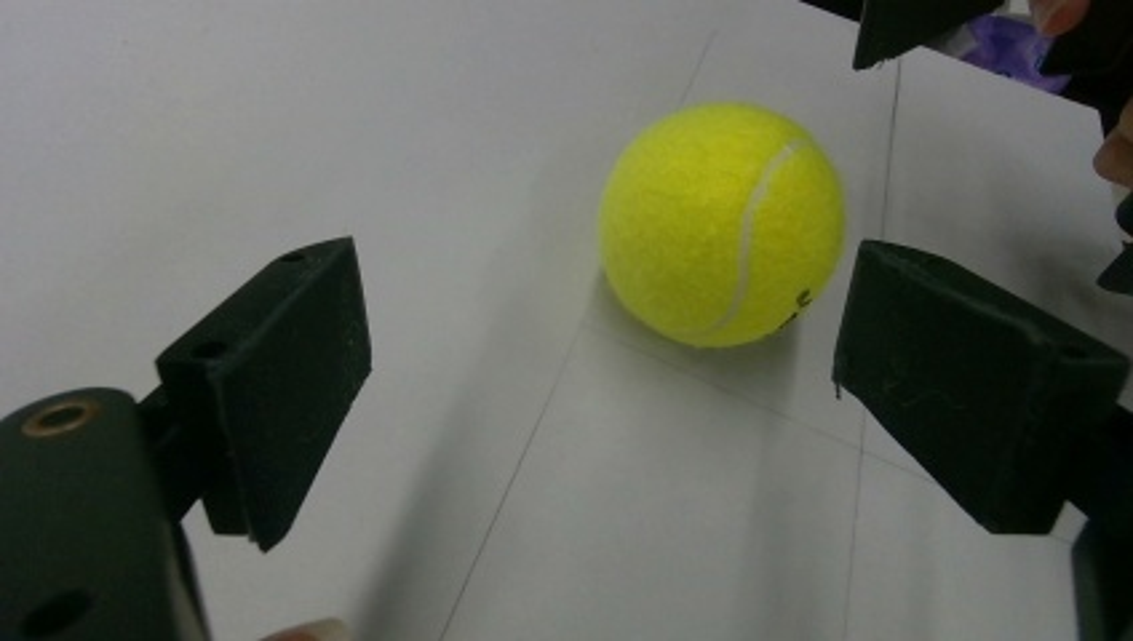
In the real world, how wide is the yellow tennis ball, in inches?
About 2.4 in.

